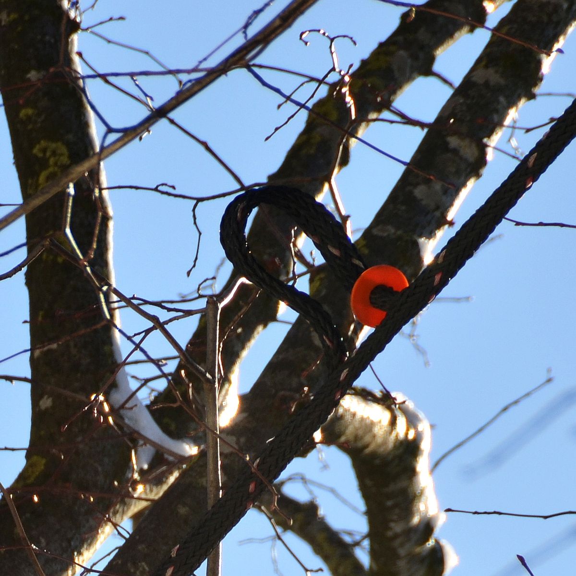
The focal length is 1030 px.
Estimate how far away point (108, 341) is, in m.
1.43
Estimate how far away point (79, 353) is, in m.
1.41
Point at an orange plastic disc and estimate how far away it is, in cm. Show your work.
Position in the image: (367, 288)
Edges: (357, 318), (391, 266)
Size in the image = √((391 − 357)² + (318 − 266)²) = 62 px
Physical size ≈ 5.6 cm
Distance = focal length × physical size ÷ size in the image = 1030 × 5.6 ÷ 62 = 93.0 cm
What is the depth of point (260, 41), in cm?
84.9
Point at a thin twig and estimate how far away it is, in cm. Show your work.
Position in the image: (491, 421)
Edges: (430, 470), (551, 376)
Size in the image = √((551 − 430)² + (470 − 376)²) = 153 px
Physical size ≈ 20.2 cm
Distance = focal length × physical size ÷ size in the image = 1030 × 20.2 ÷ 153 = 136.0 cm
